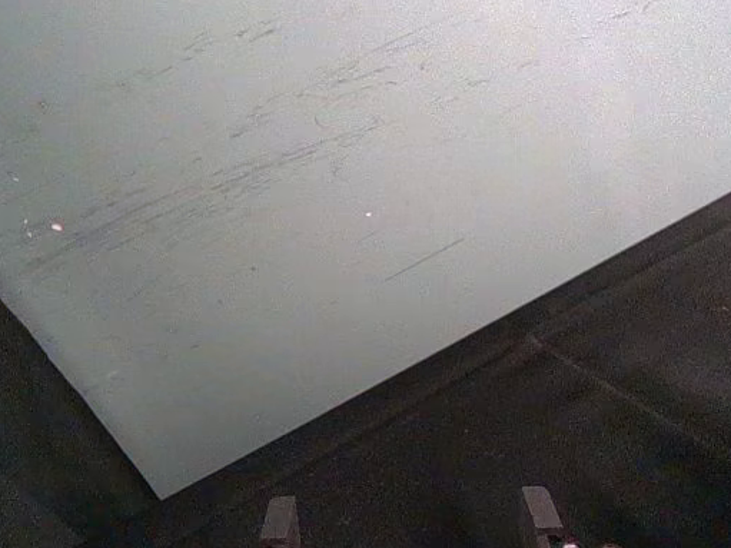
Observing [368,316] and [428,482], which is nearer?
[428,482]

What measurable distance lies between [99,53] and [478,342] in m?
0.475

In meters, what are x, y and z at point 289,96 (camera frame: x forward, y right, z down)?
(0.649, -0.086, -0.201)

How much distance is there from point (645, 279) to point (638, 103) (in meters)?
0.481

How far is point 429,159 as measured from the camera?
719 mm

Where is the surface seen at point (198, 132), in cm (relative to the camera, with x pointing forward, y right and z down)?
(63.0, -18.3, -15.5)

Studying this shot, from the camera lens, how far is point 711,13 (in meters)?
0.789

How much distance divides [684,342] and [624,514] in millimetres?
136

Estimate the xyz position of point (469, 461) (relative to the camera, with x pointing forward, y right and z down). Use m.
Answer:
(0.329, 0.062, 0.111)

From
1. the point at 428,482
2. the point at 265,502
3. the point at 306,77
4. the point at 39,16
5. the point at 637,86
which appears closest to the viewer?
the point at 428,482

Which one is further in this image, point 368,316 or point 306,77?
point 368,316

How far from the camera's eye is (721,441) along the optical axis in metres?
0.277

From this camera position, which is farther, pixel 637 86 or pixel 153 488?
pixel 637 86

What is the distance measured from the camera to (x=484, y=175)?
2.454ft

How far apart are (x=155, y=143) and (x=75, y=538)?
1.428 feet

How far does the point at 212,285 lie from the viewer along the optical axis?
2.222 feet

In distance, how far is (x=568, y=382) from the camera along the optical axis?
0.355 meters

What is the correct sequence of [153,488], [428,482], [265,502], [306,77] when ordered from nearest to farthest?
[428,482] < [265,502] < [306,77] < [153,488]

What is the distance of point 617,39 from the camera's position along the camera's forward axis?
0.755m

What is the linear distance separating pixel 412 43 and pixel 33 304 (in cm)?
52.2

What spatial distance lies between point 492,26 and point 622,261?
1.276 feet

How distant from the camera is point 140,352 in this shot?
0.673 metres

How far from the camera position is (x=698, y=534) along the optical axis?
241mm
